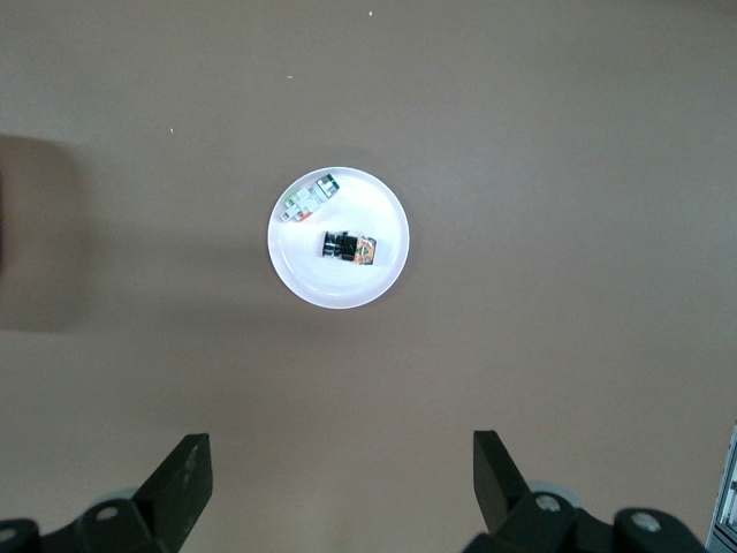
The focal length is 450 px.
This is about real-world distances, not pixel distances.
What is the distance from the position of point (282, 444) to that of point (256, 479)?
0.069 meters

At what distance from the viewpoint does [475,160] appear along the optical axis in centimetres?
58.4

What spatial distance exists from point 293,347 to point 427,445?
0.241 meters

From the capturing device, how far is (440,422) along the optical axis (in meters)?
0.638

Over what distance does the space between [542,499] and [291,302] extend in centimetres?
52.5

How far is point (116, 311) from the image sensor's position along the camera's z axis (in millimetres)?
606

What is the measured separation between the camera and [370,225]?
1.937ft

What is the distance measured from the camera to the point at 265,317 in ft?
2.005

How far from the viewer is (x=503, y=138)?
22.85 inches

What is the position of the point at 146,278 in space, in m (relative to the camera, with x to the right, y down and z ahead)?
(-0.304, 0.000, 0.600)

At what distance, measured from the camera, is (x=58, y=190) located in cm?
58.0

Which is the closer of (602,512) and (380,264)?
(380,264)

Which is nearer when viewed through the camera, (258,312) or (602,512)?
(258,312)

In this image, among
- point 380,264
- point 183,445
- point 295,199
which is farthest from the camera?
point 380,264

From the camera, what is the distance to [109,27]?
1.808 ft

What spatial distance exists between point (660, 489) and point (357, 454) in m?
0.457

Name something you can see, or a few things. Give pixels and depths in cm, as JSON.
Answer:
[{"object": "pink plate", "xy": [339, 283], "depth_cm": 60.3}, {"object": "orange switch", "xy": [349, 248], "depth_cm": 57.9}]

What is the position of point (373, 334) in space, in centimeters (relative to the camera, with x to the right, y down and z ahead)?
(0.3, 7.8, 61.7)
